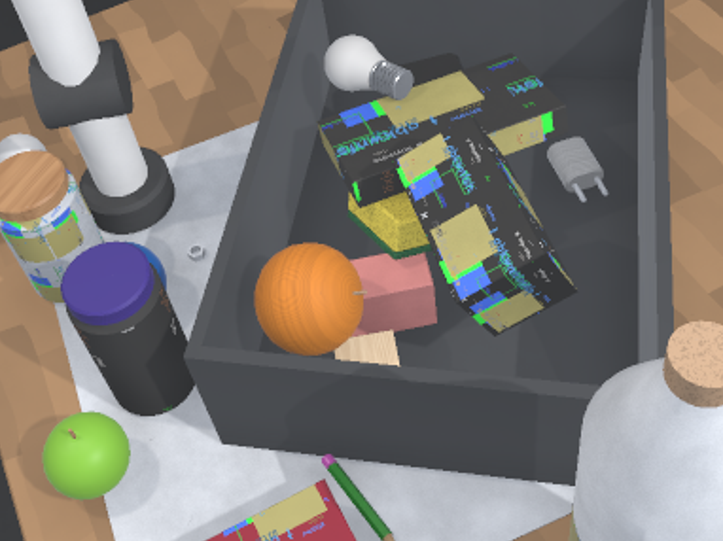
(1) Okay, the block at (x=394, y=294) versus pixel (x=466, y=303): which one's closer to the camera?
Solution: The block at (x=394, y=294) and pixel (x=466, y=303) differ in depth, and the closer of them is pixel (x=466, y=303).
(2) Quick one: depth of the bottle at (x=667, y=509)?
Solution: The distance from the camera to the bottle at (x=667, y=509) is 17.5 inches.
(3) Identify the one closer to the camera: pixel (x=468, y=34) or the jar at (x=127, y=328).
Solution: Depth-wise, of pixel (x=468, y=34) and the jar at (x=127, y=328), the nearer is the jar at (x=127, y=328).
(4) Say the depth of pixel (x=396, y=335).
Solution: The distance from the camera to pixel (x=396, y=335) is 31.2 inches.
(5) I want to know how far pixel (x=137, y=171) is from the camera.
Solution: The depth at pixel (x=137, y=171) is 33.6 inches.
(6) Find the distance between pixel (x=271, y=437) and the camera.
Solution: The distance from the camera to pixel (x=271, y=437) is 28.9 inches.
